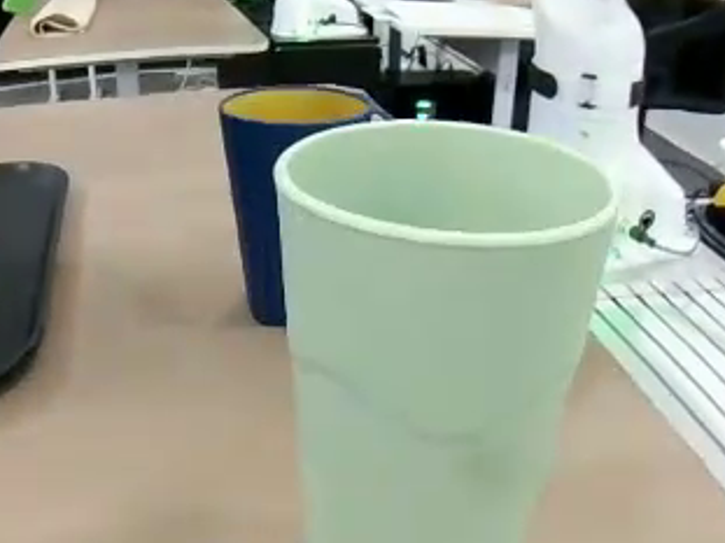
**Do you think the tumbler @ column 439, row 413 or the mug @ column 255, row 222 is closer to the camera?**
The tumbler

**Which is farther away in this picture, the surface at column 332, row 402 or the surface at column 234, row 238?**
The surface at column 234, row 238

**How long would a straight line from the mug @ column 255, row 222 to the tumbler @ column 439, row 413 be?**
9.8 inches

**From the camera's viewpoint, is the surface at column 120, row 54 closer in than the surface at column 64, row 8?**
Yep

